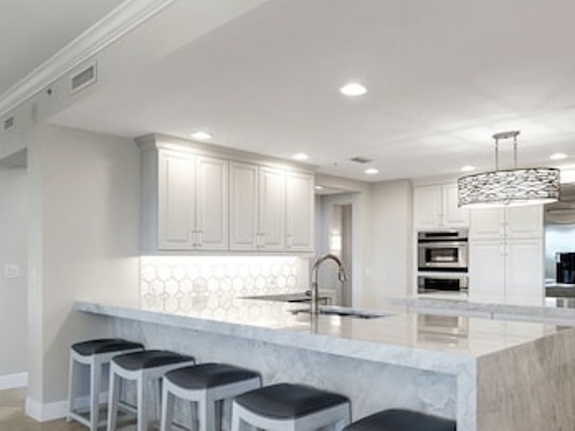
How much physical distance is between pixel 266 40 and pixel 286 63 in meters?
0.31

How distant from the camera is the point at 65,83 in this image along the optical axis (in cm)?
381

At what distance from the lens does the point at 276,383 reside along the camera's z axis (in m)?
2.66

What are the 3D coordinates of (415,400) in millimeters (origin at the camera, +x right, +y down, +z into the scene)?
(564, 815, 2142)

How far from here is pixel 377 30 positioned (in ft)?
7.95

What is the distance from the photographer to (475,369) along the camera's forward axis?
1.65 metres

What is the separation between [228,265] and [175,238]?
95 cm

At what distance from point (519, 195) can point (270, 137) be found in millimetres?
2160

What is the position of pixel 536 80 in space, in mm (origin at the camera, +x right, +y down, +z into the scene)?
(1477, -796, 2995)

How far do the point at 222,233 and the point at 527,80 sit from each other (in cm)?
307

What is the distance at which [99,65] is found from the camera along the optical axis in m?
3.41

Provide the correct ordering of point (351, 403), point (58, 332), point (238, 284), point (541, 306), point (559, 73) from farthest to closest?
point (238, 284), point (58, 332), point (541, 306), point (559, 73), point (351, 403)

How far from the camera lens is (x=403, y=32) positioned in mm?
2432

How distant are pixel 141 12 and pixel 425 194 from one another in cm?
472

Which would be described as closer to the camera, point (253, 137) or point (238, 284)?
point (253, 137)

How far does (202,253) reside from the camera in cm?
489

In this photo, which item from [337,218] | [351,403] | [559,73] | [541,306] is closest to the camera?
[351,403]

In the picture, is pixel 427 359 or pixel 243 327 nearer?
pixel 427 359

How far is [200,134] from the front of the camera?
15.1 feet

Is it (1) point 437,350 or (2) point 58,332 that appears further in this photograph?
(2) point 58,332

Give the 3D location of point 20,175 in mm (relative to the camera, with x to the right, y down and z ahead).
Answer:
(-2532, -351, 5271)

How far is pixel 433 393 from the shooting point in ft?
6.83

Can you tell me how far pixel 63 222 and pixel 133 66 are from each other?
67.0 inches
